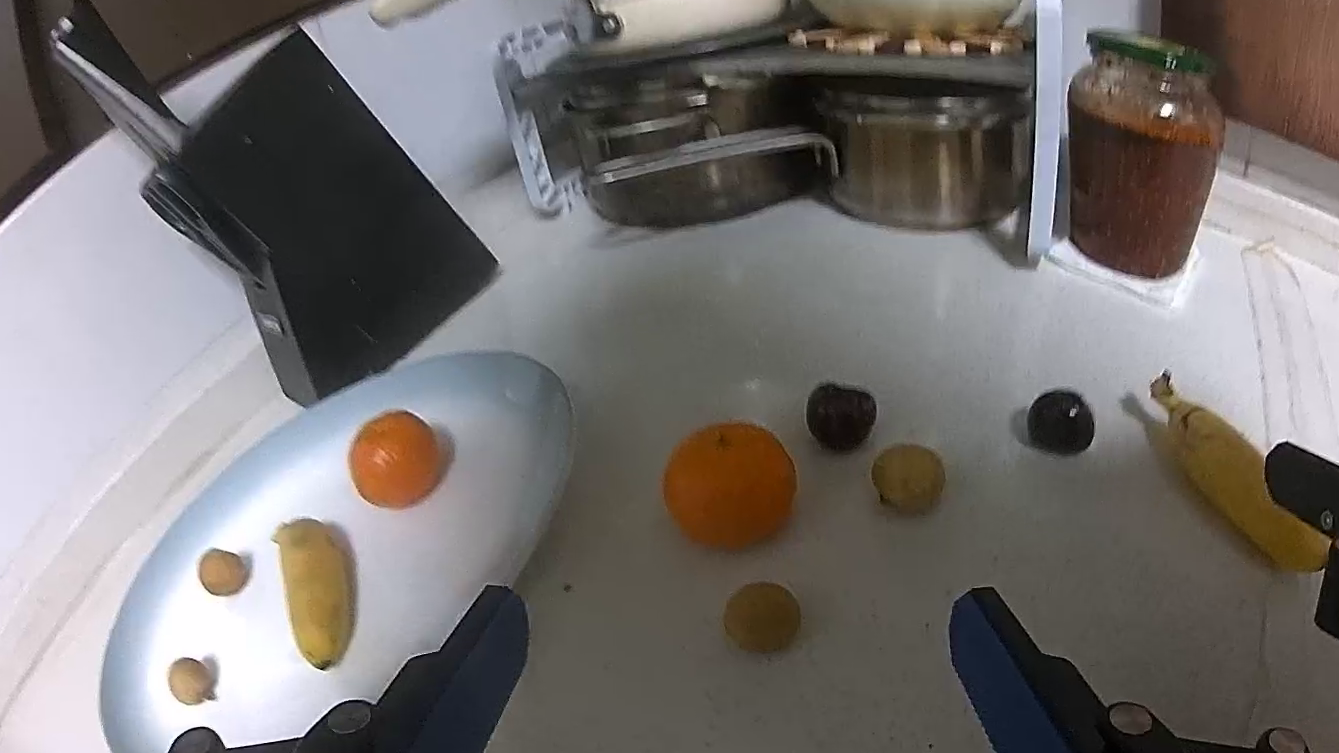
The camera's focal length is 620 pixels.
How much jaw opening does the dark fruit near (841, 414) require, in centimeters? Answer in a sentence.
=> The dark fruit near (841, 414) has a width of 2.9 cm.
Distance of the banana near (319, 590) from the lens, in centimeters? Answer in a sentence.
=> The camera is separated from the banana near (319, 590) by 20.5 cm.
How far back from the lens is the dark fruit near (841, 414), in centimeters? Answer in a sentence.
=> The dark fruit near (841, 414) appears at a camera distance of 24.3 cm.
